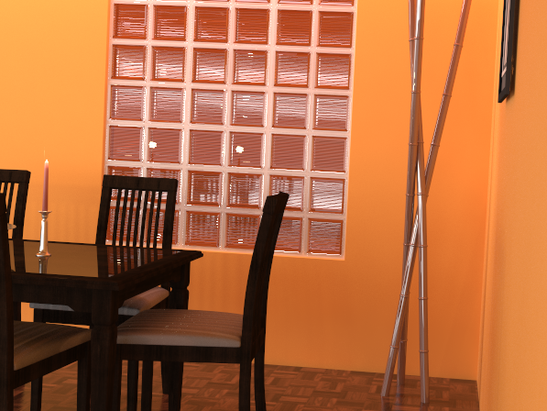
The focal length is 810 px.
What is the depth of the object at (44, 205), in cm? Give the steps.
Opposite edges: (44, 160), (46, 258)
Actual size ≈ 29.4 cm
Size in the image = √((46 − 44)² + (258 − 160)²) = 98 px
Distance = focal length × actual size ÷ size in the image = 810 × 29.4 ÷ 98 = 243.0 cm
